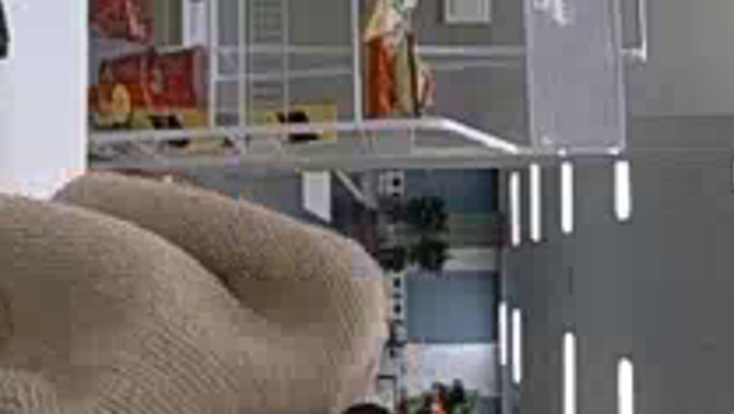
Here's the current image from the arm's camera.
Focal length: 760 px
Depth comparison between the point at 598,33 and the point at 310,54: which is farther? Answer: Checking the point at 598,33 against the point at 310,54, the farther from the camera turns out to be the point at 310,54.
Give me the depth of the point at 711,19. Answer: The point at 711,19 lies at roughly 2.11 m from the camera.
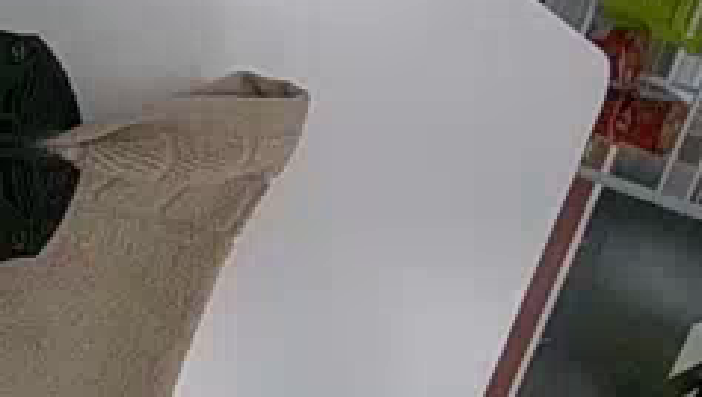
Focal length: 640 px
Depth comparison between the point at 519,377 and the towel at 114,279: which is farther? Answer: Checking the point at 519,377 against the towel at 114,279, the farther from the camera turns out to be the point at 519,377.
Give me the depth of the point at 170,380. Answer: The point at 170,380 lies at roughly 0.27 m from the camera.
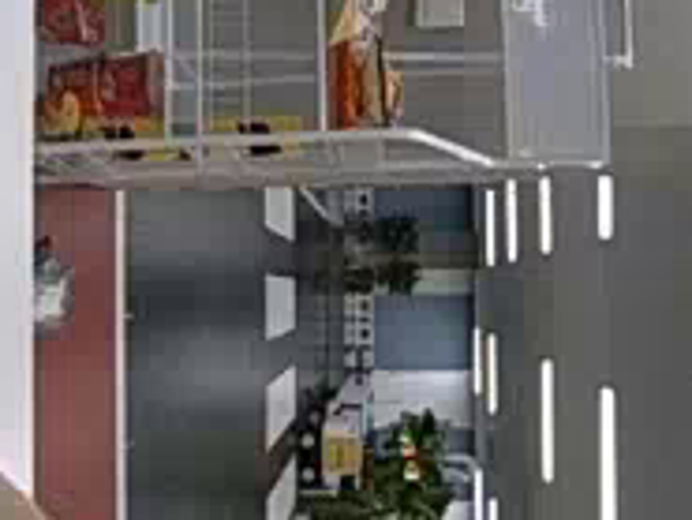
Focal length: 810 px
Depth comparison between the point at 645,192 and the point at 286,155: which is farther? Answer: Checking the point at 645,192 against the point at 286,155, the farther from the camera turns out to be the point at 645,192.
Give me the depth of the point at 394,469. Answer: The point at 394,469 lies at roughly 9.01 m from the camera.
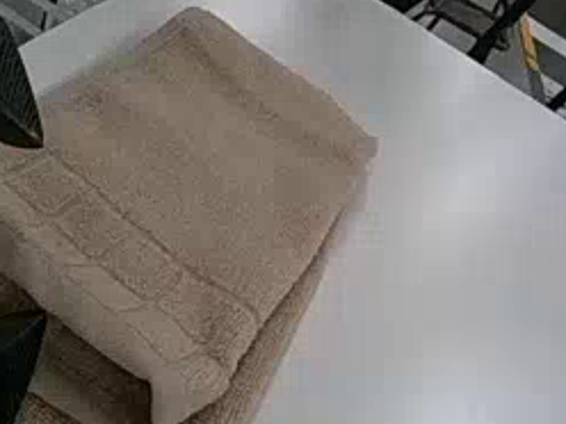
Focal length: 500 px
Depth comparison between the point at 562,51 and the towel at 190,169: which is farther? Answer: Checking the point at 562,51 against the towel at 190,169, the farther from the camera turns out to be the point at 562,51.
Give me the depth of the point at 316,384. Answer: The point at 316,384 lies at roughly 0.24 m from the camera.
